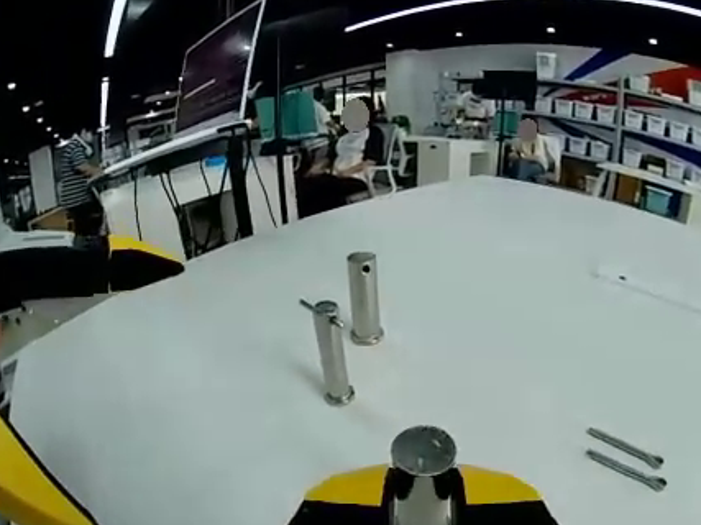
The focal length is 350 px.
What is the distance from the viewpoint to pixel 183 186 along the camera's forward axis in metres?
1.75

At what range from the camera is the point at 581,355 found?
0.676ft

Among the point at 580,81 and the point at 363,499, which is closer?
the point at 363,499

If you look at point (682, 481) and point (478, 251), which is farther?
point (478, 251)

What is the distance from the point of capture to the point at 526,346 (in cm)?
22.5

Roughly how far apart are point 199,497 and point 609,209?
89.8 cm

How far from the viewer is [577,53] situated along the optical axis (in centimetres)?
389.3

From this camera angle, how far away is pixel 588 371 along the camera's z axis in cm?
18.9

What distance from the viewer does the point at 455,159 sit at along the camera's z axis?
3284 millimetres

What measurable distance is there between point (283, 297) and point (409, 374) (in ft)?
0.52

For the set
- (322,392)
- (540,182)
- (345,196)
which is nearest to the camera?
(322,392)

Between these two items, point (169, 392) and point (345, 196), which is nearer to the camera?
point (169, 392)

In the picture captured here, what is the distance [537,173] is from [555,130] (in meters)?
1.37

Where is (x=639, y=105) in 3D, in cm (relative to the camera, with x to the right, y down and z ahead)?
(377.1, -241.2, 320.3)

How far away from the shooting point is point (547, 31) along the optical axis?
150.57 inches

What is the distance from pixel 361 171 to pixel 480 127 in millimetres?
2489

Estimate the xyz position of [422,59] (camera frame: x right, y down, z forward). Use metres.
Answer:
(1.104, -3.639, 5.325)

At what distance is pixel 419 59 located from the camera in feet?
17.51

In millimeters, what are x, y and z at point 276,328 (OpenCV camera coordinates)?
(-61, 52, 276)

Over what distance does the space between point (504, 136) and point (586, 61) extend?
2625mm

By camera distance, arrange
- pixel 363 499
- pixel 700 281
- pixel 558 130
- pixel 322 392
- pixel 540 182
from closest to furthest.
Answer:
1. pixel 363 499
2. pixel 322 392
3. pixel 700 281
4. pixel 540 182
5. pixel 558 130

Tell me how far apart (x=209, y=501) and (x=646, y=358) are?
311 millimetres

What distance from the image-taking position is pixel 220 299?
1.102 ft
